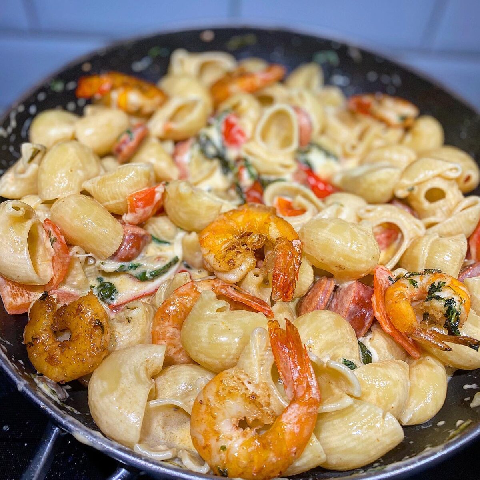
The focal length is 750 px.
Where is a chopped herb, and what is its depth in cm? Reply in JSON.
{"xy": [156, 271], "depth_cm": 33.2}
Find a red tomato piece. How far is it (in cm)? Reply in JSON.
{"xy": [144, 204], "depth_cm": 33.2}
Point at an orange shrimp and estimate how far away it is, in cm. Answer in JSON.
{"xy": [184, 307], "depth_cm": 30.6}
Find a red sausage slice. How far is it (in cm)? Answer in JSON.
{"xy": [354, 305], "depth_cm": 31.4}
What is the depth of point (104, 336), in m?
0.292
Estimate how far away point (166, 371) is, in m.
0.302
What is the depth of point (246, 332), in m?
0.292
